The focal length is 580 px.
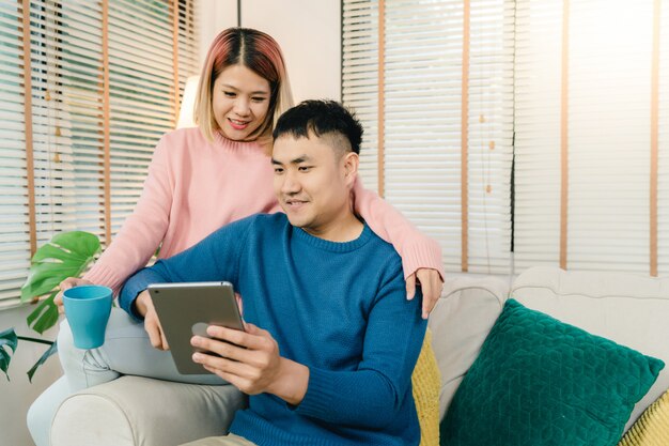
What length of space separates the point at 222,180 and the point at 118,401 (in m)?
0.72

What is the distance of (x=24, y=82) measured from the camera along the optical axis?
226cm

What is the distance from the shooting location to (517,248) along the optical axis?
307cm

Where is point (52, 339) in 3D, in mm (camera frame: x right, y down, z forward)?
(-1233, 510, 2561)

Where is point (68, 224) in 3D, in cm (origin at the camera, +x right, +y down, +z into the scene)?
(-114, 0, 250)

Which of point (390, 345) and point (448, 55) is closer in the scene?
point (390, 345)

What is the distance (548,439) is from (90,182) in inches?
83.8

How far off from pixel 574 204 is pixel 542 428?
5.99ft

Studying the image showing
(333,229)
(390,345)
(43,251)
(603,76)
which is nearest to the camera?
(390,345)

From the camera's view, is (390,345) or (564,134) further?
(564,134)

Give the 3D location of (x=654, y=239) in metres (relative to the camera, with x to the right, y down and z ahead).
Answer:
(1.55, 0.08, 2.83)

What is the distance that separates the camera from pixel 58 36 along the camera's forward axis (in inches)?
95.9

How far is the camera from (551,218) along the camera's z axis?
300cm

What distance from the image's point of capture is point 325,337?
1.23 m

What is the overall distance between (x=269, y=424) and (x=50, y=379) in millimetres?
1667

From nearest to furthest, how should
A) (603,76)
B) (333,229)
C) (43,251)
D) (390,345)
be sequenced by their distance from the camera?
(390,345) < (333,229) < (43,251) < (603,76)

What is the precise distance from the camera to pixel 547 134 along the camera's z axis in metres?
2.99

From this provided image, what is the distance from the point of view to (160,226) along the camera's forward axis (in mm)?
1586

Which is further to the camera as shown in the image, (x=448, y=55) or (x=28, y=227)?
(x=448, y=55)

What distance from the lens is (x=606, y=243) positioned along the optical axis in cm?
293

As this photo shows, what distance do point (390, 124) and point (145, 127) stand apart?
4.29ft

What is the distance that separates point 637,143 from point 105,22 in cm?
258

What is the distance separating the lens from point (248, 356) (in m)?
0.92
